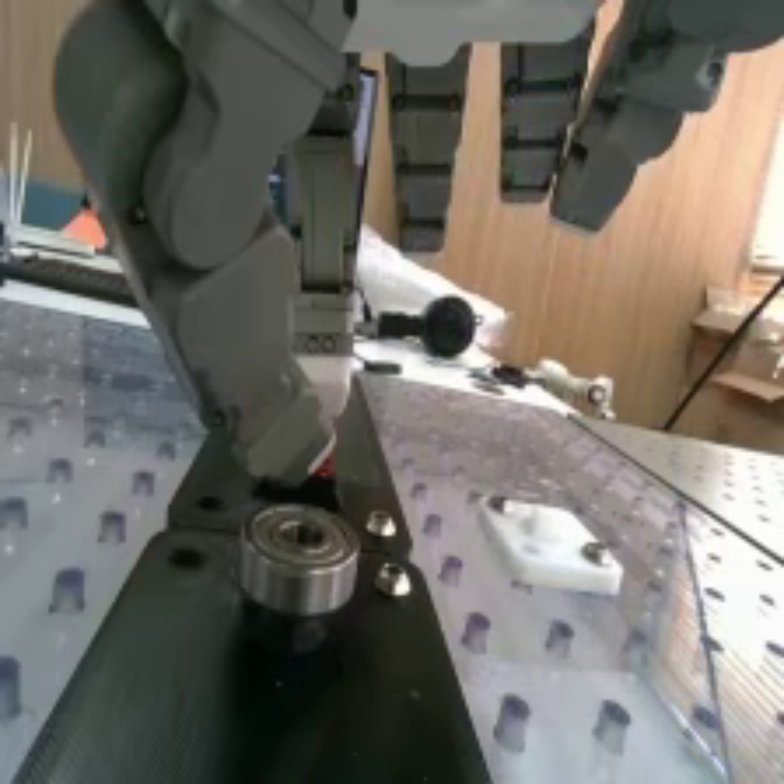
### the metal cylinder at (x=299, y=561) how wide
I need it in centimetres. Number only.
2.1

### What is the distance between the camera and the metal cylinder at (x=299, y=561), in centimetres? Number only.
8.8

